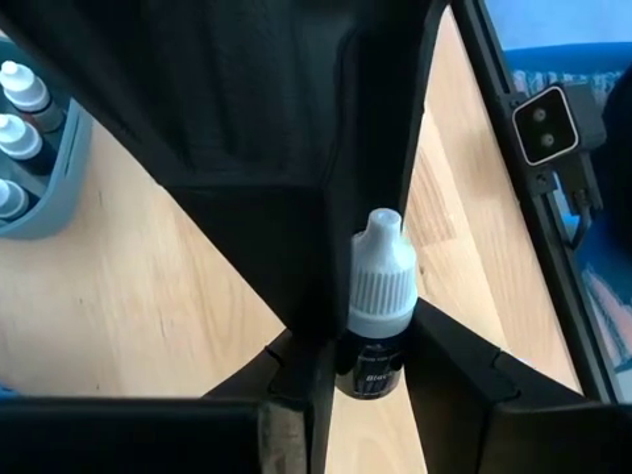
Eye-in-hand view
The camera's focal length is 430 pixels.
Is the spot at pixel x=129, y=352 set back farther from the camera than the spot at pixel x=236, y=227? Return a boolean. True
Estimate the camera's range to the spot at pixel x=481, y=186. Measure in mm. No need to be exact. 310
Is it the spot at pixel x=229, y=346 or the small dropper bottle at pixel x=375, y=306 that's closer to the camera? small dropper bottle at pixel x=375, y=306
Which is closer to the camera if you compare the spot at pixel x=128, y=26 and the spot at pixel x=196, y=371? spot at pixel x=128, y=26
How far back from the lens is the spot at pixel x=475, y=373? Measure in mm. No need to be exact. 66
Calculate the distance from the spot at pixel x=229, y=346 to the small dropper bottle at pixel x=375, y=306. Measure in mm. No need to be exact. 185
How far is the spot at pixel x=128, y=26 away from the spot at pixel x=236, y=227? Measure in mm. No need to be exact. 30
